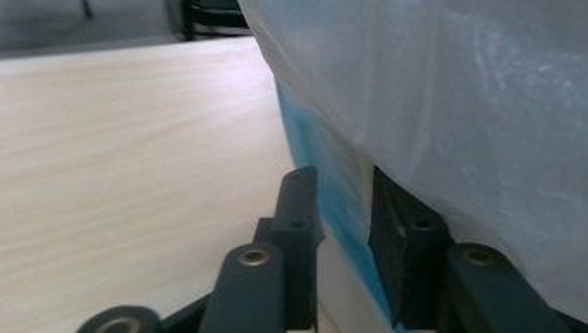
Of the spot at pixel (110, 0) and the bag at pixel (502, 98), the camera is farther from the spot at pixel (110, 0).
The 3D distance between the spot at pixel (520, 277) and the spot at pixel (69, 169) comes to 25 cm.
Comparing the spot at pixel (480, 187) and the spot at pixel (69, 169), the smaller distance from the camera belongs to the spot at pixel (480, 187).
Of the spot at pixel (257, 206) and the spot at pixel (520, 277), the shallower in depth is the spot at pixel (520, 277).
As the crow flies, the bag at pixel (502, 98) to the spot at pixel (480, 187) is 2 cm.
